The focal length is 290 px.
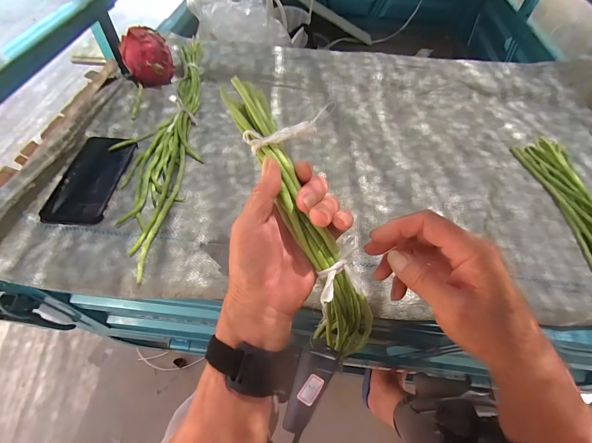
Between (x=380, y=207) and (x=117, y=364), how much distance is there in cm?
112.2

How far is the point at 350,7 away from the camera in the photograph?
1422mm

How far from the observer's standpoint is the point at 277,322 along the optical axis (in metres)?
0.255

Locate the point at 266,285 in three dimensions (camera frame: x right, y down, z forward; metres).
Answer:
(-0.025, 0.053, 0.246)

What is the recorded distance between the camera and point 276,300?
25.2 cm

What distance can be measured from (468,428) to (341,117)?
0.520 meters

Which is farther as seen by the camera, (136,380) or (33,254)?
(136,380)

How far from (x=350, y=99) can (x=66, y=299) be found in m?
0.653

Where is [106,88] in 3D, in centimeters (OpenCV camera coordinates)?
(-36.3, -25.6, 56.4)

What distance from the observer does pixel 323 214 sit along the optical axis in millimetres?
229

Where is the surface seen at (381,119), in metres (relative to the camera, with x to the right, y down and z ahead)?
(0.174, -0.210, 0.602)

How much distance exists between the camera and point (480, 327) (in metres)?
0.211

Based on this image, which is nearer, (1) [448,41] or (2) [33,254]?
(2) [33,254]

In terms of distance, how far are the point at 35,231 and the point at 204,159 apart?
9.99 inches

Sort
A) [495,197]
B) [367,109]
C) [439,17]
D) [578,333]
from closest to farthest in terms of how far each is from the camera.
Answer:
[578,333] < [495,197] < [367,109] < [439,17]

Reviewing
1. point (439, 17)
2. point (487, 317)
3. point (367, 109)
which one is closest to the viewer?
point (487, 317)

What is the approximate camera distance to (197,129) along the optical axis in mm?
547

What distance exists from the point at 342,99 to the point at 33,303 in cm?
68.3

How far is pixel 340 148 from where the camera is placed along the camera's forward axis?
1.779 feet

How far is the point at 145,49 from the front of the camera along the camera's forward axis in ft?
1.882

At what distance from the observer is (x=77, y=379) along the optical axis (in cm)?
107.3

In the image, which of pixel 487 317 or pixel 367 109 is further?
pixel 367 109

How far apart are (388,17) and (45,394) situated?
212.2cm
